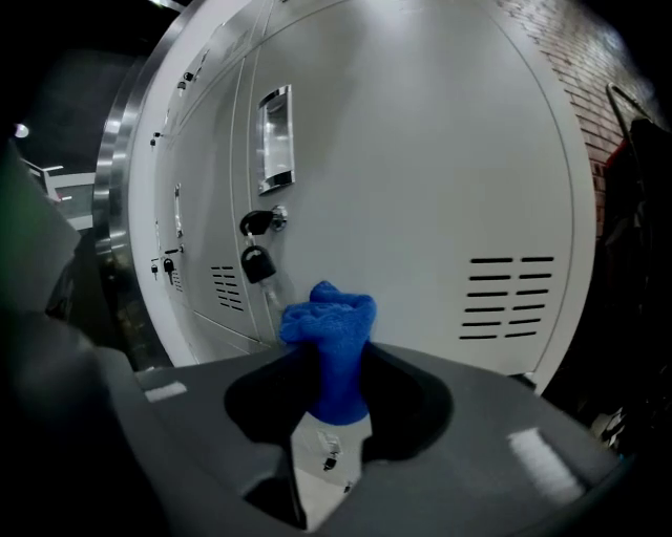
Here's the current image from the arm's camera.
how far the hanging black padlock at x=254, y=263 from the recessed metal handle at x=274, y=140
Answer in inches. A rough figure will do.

Somewhere around 4 in.

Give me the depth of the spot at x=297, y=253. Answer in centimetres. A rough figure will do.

Depth: 13 cm.

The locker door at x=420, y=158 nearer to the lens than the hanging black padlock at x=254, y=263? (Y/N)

Y

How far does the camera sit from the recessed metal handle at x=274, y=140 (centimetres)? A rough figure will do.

It's about 11 cm away.

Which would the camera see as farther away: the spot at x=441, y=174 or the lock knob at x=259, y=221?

The lock knob at x=259, y=221 is farther.

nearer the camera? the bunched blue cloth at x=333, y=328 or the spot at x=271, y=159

The bunched blue cloth at x=333, y=328 is in front.

